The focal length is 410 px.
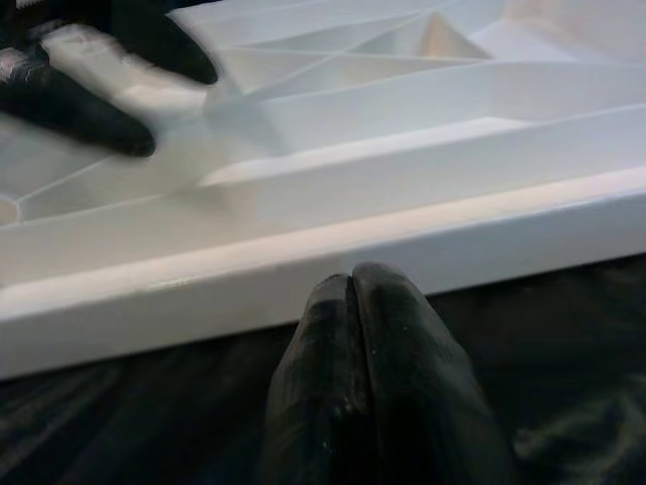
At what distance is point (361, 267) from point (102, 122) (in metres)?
0.10

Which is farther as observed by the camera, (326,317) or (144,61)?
(144,61)

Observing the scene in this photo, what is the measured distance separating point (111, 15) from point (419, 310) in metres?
0.18

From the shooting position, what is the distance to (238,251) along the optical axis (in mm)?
184

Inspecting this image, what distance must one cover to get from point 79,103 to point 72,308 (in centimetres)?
9.4

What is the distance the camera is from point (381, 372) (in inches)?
2.37

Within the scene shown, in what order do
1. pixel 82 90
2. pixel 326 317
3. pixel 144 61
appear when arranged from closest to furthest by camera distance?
1. pixel 326 317
2. pixel 82 90
3. pixel 144 61

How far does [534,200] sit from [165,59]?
17.5 cm

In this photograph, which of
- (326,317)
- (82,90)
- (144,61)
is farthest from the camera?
(144,61)

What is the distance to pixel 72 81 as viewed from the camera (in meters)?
0.13

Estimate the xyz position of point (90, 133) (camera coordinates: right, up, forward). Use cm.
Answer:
(-7.5, 3.4, 13.1)

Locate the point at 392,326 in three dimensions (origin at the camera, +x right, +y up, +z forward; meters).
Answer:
(0.011, -0.015, 0.068)

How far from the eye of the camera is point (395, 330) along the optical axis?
0.219 feet

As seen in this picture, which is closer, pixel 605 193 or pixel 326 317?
pixel 326 317

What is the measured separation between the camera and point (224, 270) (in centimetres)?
17.5

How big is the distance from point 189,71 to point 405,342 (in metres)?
0.17

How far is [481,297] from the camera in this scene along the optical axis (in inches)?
7.84

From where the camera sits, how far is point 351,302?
78 mm

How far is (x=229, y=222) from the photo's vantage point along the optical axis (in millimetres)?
185

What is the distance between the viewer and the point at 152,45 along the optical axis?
18.2cm

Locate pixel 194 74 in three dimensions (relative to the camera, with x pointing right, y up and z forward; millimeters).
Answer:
(-60, 75, 187)
